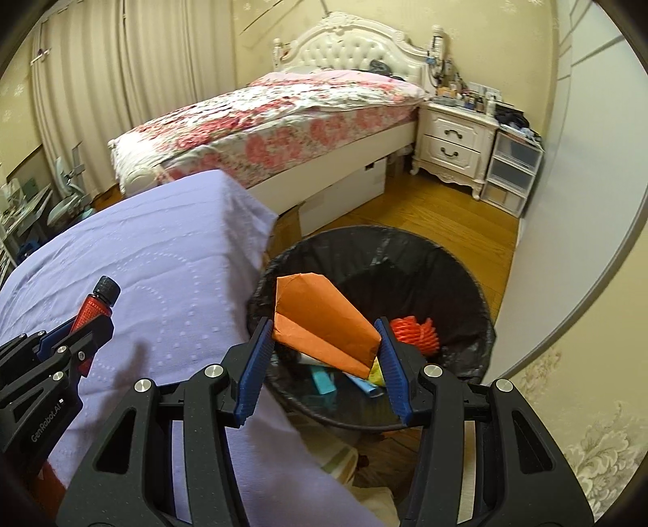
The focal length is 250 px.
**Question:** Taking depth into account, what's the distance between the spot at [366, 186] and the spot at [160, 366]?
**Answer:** 131.9 cm.

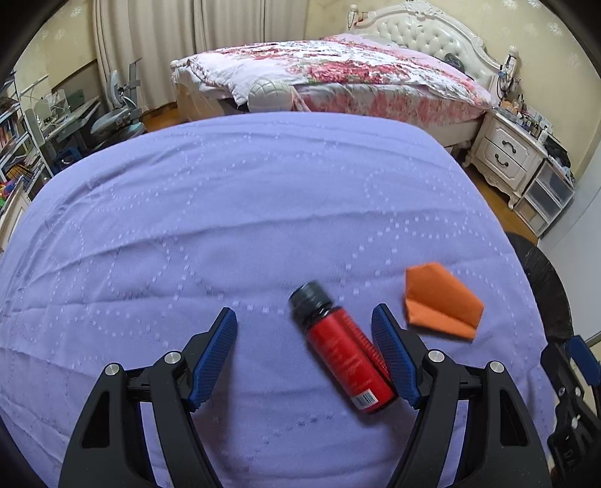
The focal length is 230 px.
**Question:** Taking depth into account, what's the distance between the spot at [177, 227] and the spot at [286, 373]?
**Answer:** 12.5 cm.

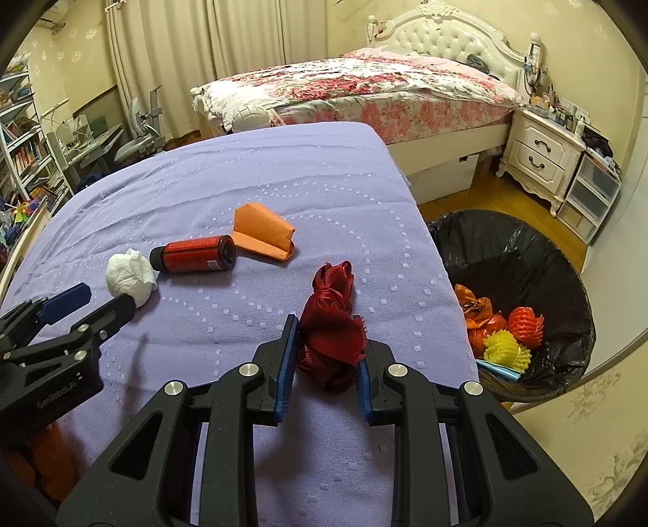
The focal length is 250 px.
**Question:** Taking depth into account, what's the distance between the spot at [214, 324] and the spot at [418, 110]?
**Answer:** 91.9 cm.

